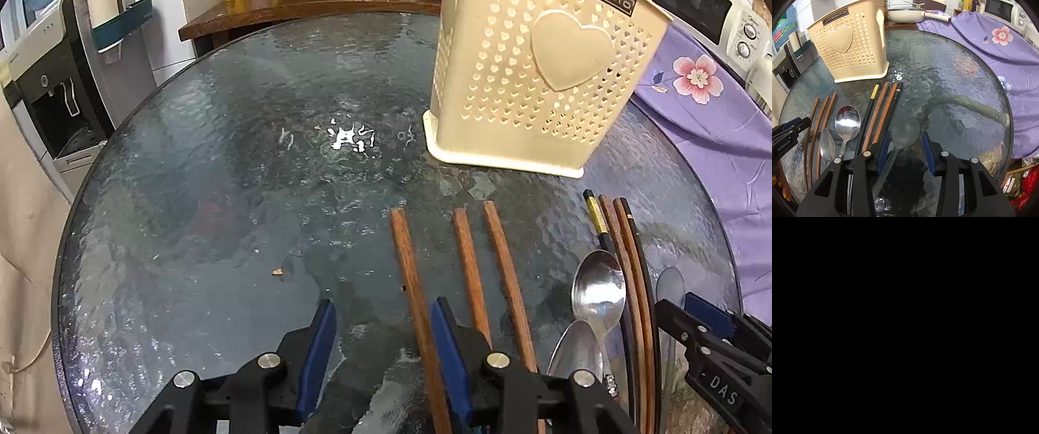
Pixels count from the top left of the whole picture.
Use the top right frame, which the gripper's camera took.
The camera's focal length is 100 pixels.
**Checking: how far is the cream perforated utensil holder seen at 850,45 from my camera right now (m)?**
The cream perforated utensil holder seen at 850,45 sits about 0.131 metres away.

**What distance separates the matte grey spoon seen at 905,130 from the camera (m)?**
It's 0.138 metres away.

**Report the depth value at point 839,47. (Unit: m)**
Its depth is about 0.130 metres.

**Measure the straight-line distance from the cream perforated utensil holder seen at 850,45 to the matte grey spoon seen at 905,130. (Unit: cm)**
16.6 centimetres

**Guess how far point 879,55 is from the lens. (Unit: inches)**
Its depth is about 6.4 inches.

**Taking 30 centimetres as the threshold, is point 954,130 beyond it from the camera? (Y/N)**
N

